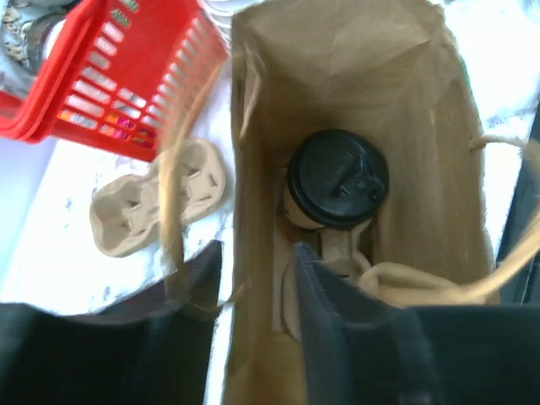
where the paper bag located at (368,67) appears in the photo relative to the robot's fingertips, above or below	above
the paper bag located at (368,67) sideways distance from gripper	right: 6.7 cm
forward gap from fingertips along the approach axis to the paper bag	12.0 cm
